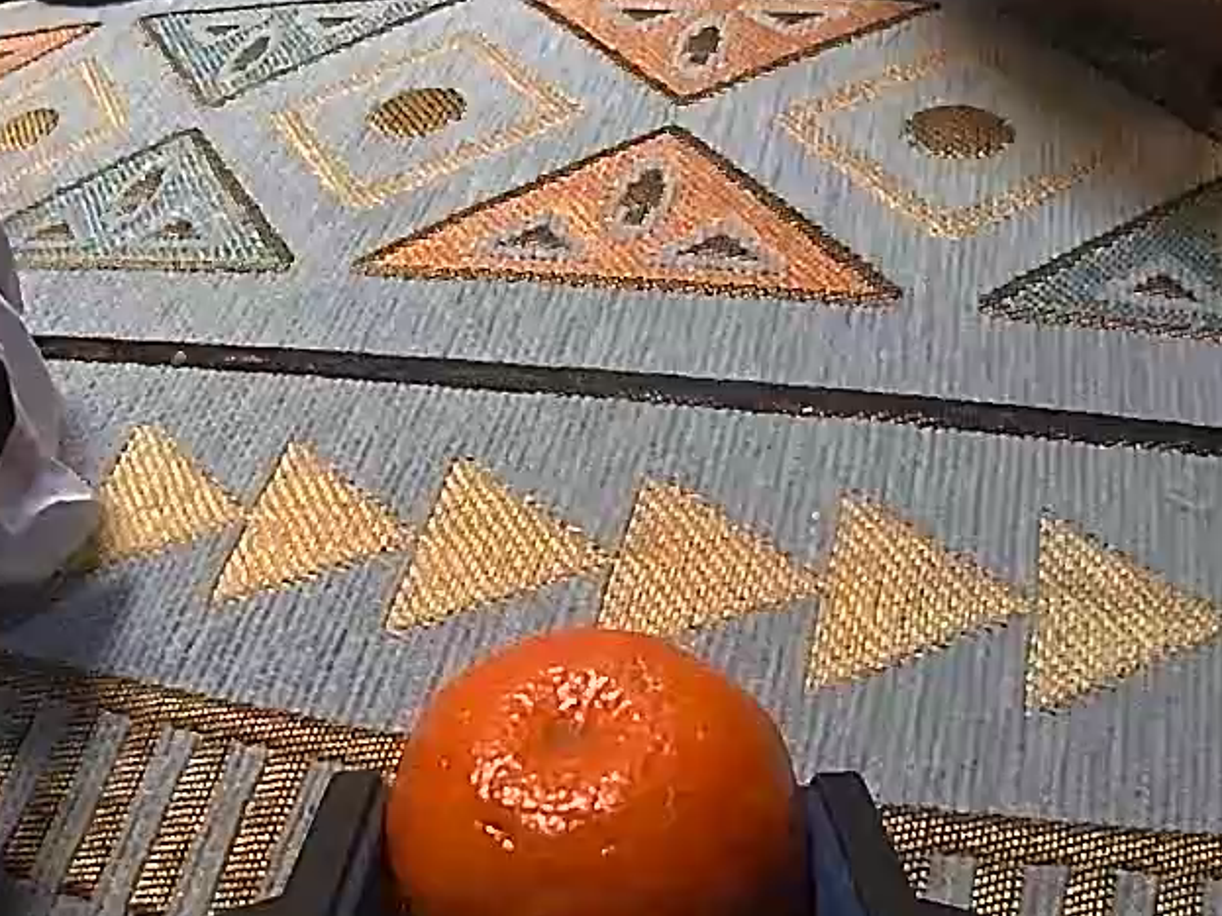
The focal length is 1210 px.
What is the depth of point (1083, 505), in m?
0.148
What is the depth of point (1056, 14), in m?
0.215
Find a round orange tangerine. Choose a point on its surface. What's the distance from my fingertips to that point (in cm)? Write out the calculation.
Where the fingertips would meet: at (593, 831), depth ~ 12.9 cm
Round orange tangerine: at (595, 846), depth ~ 9.7 cm
Forward = object depth - fingertip depth = 9.7 - 12.9 = -3.2 cm
Right of the fingertips ~ 0.0 cm
Down from the fingertips ~ -0.8 cm
Straight-line distance = sqrt(forward**2 + right**2 + down**2) = sqrt((-3.2)**2 + 0.0**2 + (-0.8)**2) = 3.3 cm
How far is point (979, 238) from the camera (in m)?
0.180
